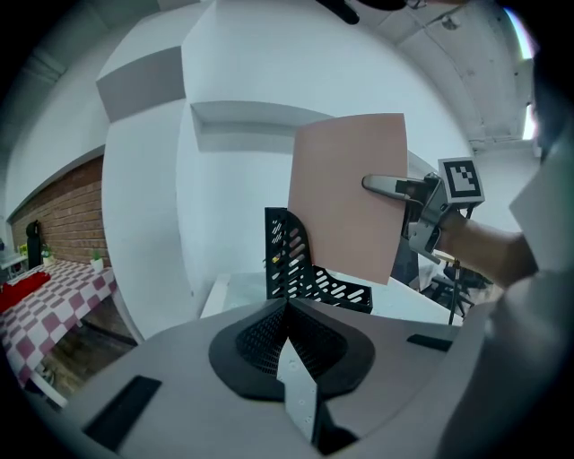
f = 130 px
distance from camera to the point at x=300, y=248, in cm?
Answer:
29 cm
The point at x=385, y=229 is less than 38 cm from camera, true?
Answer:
yes
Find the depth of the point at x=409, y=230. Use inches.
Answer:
7 in
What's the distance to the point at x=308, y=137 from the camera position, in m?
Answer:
0.27 m
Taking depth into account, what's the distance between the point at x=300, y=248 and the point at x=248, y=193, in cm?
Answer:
43 cm
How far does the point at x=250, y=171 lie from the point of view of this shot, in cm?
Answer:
58 cm
